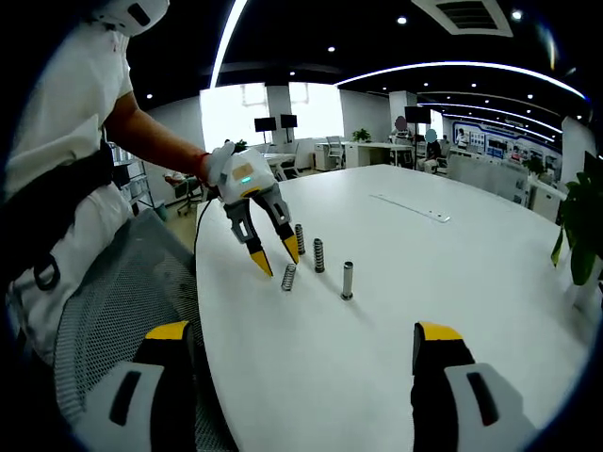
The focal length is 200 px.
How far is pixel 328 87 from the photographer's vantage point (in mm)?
4531

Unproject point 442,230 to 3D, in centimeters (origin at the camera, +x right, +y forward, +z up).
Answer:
(33.4, 40.1, 0.7)

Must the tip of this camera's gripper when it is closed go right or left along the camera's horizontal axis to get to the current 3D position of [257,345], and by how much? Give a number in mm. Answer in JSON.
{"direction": "left", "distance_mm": 61}

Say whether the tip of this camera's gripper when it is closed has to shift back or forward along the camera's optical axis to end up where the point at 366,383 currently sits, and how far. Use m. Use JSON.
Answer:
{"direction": "forward", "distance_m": 0.026}

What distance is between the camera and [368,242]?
392 millimetres

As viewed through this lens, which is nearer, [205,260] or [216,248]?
[205,260]

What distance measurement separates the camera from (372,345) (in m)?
0.193

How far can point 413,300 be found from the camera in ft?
0.790

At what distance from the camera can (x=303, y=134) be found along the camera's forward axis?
481.1 centimetres

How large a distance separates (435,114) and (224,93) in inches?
266.31

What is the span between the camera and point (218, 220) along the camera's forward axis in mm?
586

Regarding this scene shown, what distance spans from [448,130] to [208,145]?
780.6cm

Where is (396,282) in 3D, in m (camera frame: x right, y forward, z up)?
(0.141, 0.278, -0.077)

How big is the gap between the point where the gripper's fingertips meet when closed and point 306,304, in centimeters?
14.4

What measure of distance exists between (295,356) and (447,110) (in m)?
8.364

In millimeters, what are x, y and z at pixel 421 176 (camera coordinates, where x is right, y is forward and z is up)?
(621, 899, 302)

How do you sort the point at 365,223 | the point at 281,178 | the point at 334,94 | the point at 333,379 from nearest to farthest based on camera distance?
the point at 333,379 < the point at 365,223 < the point at 281,178 < the point at 334,94

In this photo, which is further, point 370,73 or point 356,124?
point 356,124

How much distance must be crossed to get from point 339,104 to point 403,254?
19.458 feet

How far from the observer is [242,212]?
28.7 cm

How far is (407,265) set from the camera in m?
0.311

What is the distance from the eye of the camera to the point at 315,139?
195.07 inches

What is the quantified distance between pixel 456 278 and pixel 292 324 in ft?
0.902

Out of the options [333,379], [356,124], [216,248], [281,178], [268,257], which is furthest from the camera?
[356,124]

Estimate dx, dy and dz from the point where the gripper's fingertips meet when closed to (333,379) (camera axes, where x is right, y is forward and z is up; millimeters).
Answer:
(25, 37, -88)

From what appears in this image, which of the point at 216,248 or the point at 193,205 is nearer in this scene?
the point at 216,248

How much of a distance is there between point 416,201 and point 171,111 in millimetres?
5113
